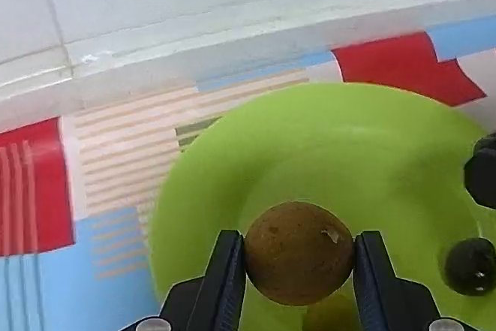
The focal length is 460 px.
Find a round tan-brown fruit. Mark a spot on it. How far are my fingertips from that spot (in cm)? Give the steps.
Where the fingertips would meet: at (297, 246), depth ≈ 13.1 cm
Round tan-brown fruit: at (297, 248), depth ≈ 10.8 cm
Ahead = object depth - fingertip depth = 10.8 - 13.1 = -2.3 cm
Right of the fingertips ≈ 0.0 cm
Down from the fingertips ≈ -0.5 cm
Distance = √(ahead² + right² + down²) = √((-2.3)² + 0.0² + (-0.5)²) = 2.4 cm
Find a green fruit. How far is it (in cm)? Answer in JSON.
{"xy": [331, 326], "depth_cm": 18.4}
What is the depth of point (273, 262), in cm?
10.9
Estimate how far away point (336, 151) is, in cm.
28.4
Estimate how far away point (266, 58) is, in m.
0.33
